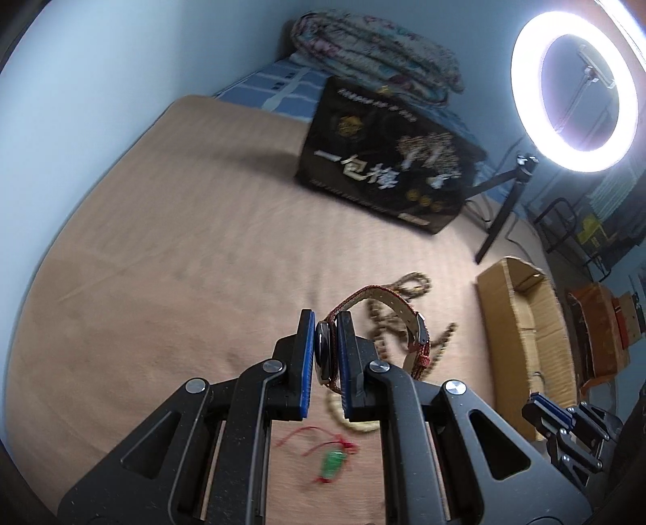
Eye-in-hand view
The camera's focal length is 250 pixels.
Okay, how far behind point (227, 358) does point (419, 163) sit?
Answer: Around 109 mm
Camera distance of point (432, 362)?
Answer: Around 230 mm
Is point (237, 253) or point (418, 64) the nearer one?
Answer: Point (237, 253)
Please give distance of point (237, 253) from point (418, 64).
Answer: Around 1009 mm
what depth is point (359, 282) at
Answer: Around 267 mm
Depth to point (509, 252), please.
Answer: Around 428 mm
